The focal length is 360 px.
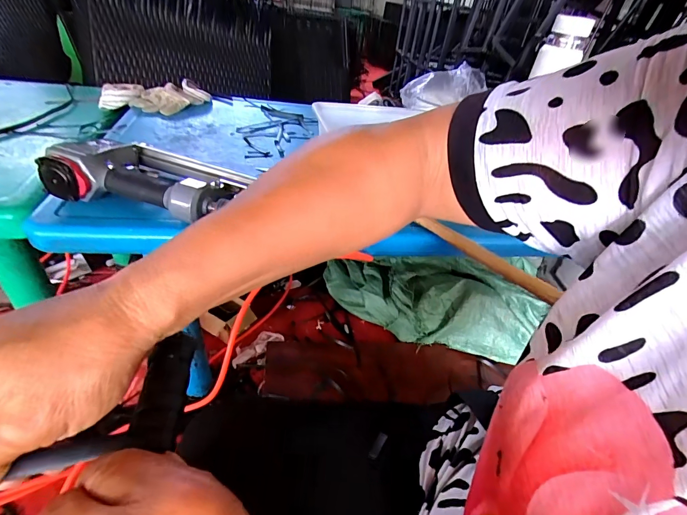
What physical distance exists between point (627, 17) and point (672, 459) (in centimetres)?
172.4

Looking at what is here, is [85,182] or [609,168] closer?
[609,168]

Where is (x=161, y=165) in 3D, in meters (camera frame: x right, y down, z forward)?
(-0.273, -0.138, 0.538)

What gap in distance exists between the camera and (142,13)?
1.286m

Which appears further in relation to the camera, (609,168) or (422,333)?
(422,333)

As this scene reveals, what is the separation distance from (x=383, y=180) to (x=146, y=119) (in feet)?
2.312

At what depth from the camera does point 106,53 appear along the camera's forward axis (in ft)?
4.052

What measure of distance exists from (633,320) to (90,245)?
0.519 m

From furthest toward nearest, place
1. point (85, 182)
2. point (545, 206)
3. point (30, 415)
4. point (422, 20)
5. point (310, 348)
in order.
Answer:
point (422, 20)
point (310, 348)
point (85, 182)
point (545, 206)
point (30, 415)

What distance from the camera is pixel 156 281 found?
0.512 feet

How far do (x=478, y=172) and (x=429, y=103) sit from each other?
69.7 cm

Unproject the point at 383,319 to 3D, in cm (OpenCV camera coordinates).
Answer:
(11.3, 17.3, 100.7)

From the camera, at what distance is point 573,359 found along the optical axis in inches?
6.83

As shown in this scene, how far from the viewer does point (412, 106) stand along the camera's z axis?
834 millimetres

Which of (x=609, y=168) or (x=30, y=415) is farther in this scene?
(x=609, y=168)

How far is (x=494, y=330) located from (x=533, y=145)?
88.3 centimetres

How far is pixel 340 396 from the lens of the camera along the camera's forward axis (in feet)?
2.745

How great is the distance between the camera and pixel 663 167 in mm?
158

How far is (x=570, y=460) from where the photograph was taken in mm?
157

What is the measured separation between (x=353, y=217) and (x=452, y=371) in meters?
0.833

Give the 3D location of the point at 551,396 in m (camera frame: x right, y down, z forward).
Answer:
(0.104, 0.069, 0.179)

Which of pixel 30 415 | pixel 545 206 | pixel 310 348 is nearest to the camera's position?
pixel 30 415

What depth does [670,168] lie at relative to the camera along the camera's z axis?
0.513 feet
